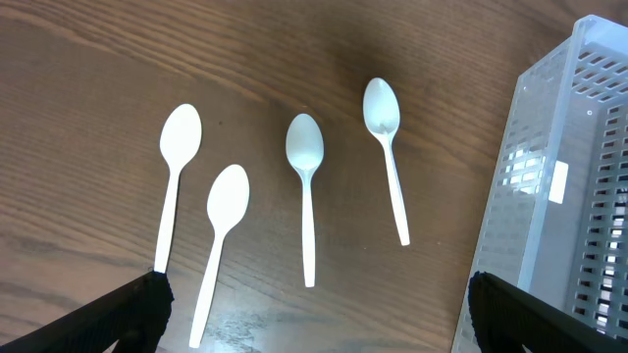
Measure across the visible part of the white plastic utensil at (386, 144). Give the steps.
Physical span ≈ 17.0 cm
Endpoints: (376, 79), (403, 245)
Apparent span = √((403 − 376)² + (245 − 79)²) = 168 px
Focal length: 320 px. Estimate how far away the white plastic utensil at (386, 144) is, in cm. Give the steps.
Depth = focal length × physical span ÷ apparent span = 320 × 17.0 ÷ 168 = 32.4 cm
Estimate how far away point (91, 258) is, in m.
0.29
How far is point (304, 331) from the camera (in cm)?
29.5
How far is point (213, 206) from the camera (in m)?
0.30
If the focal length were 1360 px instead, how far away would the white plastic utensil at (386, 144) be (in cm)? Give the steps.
Depth = focal length × physical span ÷ apparent span = 1360 × 17.0 ÷ 168 = 137.6 cm
